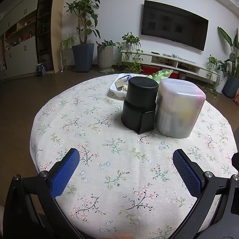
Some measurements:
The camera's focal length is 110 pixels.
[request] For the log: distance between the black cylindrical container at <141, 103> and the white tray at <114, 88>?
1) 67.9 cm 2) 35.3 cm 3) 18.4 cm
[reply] 3)
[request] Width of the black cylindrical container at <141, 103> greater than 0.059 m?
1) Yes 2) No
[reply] 1)
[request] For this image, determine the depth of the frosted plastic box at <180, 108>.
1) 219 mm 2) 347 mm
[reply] 1)
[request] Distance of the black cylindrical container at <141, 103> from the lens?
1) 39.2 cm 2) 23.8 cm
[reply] 2)
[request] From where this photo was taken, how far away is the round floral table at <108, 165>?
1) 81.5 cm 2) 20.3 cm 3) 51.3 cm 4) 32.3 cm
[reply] 2)
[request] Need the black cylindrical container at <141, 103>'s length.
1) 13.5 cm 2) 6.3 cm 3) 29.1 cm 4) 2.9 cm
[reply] 1)
